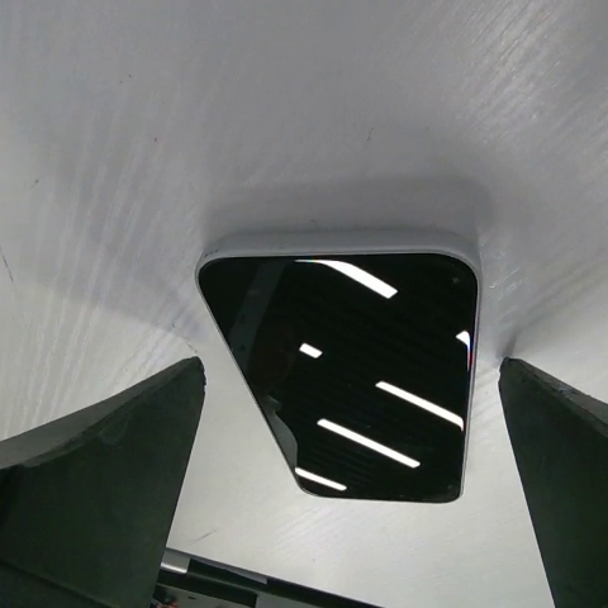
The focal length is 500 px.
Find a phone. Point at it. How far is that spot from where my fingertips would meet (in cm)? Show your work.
Where the fingertips would meet: pixel (350, 369), depth: about 14.9 cm
Phone: pixel (354, 367), depth: about 15.1 cm
Forward = object depth - fingertip depth = 15.1 - 14.9 = 0.2 cm
Right of the fingertips: about 0.1 cm
Down from the fingertips: about 0.0 cm
Straight-line distance = sqrt(forward^2 + right^2 + down^2) = sqrt(0.2^2 + 0.1^2 + 0.0^2) = 0.2 cm
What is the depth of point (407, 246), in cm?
11.7
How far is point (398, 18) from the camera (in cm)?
8.6
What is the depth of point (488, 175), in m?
0.107
